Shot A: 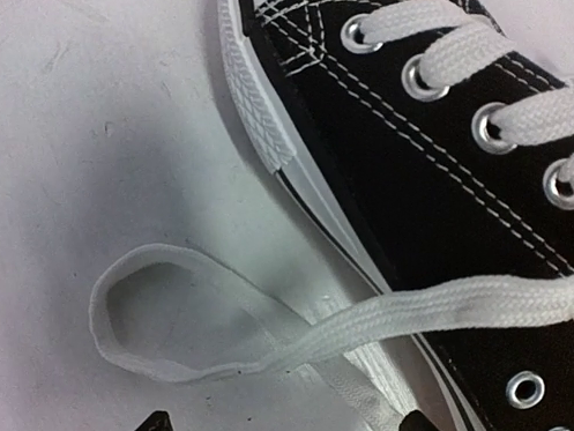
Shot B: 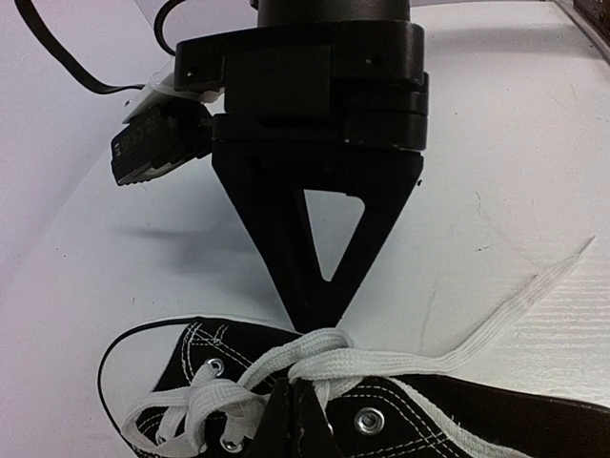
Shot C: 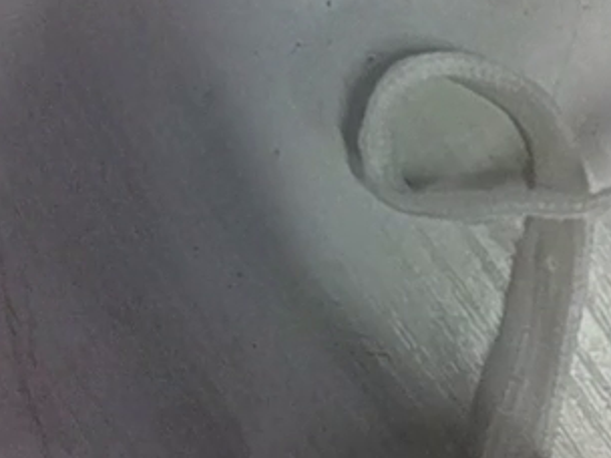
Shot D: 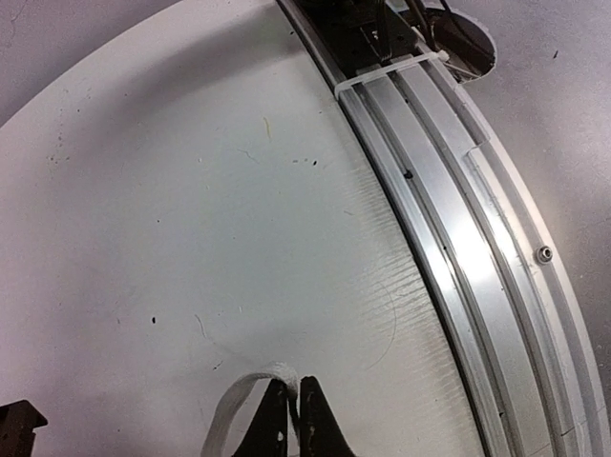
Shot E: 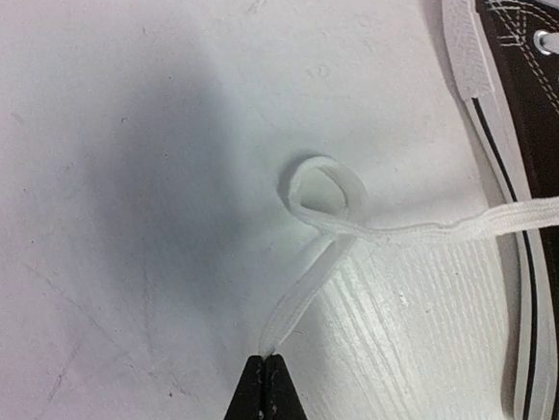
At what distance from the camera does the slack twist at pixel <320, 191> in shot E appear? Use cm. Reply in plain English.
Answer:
Measured from the camera, the slack twist at pixel <320, 191> in shot E is 11.6 cm away.
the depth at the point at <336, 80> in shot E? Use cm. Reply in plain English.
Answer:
Along the camera's viewing axis, the point at <336, 80> in shot E is 11.7 cm out.
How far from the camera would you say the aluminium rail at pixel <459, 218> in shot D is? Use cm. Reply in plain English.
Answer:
The depth of the aluminium rail at pixel <459, 218> in shot D is 18.5 cm.
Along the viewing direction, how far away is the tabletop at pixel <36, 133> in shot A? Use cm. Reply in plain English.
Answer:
Measured from the camera, the tabletop at pixel <36, 133> in shot A is 11.6 cm away.
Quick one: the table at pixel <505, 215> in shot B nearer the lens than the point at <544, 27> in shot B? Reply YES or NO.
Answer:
YES.
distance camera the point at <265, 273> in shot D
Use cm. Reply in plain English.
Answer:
Along the camera's viewing axis, the point at <265, 273> in shot D is 21.1 cm out.
